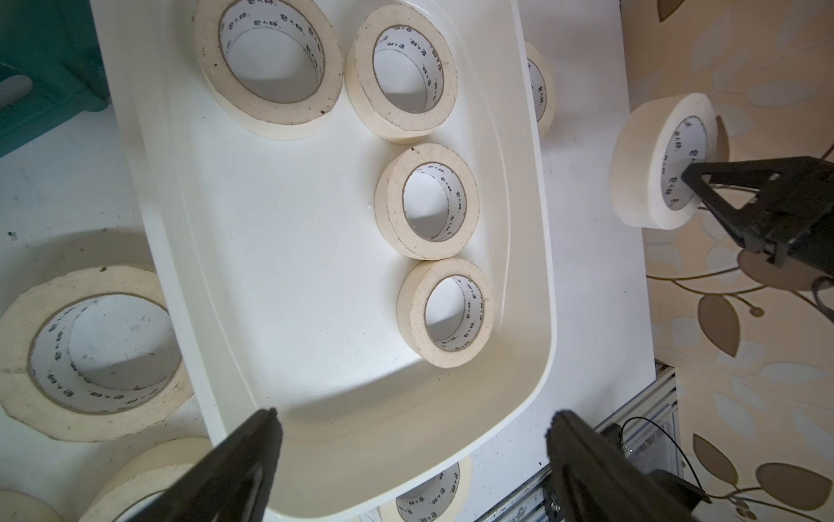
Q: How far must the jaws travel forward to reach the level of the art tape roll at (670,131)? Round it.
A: 21 centimeters
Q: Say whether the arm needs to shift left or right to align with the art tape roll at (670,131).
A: right
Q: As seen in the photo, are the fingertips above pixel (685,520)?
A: yes
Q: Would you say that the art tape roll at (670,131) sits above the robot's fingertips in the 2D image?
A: yes
